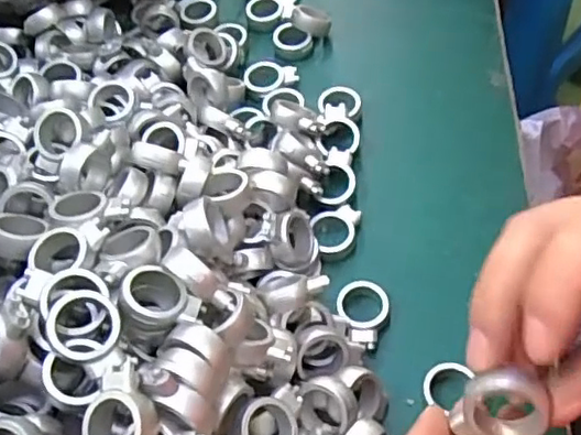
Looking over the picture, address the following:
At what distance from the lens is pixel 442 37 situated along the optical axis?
43.5 centimetres

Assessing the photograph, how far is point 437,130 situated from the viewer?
0.401 meters

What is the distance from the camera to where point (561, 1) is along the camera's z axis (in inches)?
40.53

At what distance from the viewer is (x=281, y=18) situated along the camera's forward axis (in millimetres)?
457

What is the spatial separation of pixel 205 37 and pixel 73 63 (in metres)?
0.083

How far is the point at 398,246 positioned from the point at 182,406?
16.6cm

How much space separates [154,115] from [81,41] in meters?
0.110

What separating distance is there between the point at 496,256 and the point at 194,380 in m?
0.113

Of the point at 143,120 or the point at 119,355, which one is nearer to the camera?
the point at 119,355

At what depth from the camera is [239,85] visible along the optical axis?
420 millimetres

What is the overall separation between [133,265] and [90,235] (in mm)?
23

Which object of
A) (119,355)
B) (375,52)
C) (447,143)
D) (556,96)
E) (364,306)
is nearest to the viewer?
(119,355)

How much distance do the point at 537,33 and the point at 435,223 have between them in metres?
0.815

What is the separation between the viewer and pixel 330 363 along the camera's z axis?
31.4 cm

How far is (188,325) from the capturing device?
0.834ft

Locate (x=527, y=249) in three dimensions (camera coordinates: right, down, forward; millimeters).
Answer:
(75, 10, 213)

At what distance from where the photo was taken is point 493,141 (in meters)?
0.393

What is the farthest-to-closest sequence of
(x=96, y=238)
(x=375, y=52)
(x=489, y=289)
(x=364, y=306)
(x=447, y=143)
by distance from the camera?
(x=375, y=52), (x=447, y=143), (x=364, y=306), (x=96, y=238), (x=489, y=289)

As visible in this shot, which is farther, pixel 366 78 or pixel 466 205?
pixel 366 78

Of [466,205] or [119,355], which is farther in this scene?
[466,205]

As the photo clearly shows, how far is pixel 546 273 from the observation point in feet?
0.656

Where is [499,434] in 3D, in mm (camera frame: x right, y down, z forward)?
(69, 72, 223)

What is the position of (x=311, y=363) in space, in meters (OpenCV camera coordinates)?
(0.010, 0.068, 0.313)
